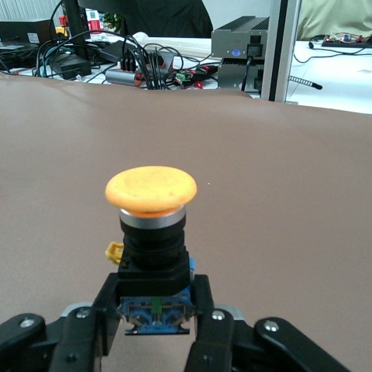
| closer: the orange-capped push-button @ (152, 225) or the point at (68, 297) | The orange-capped push-button @ (152, 225). |
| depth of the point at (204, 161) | 40 centimetres. |
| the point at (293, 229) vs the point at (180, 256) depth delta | 15 centimetres. |
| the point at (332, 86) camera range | 67 centimetres. |
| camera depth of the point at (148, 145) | 44 centimetres. |
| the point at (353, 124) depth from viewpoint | 47 centimetres. |
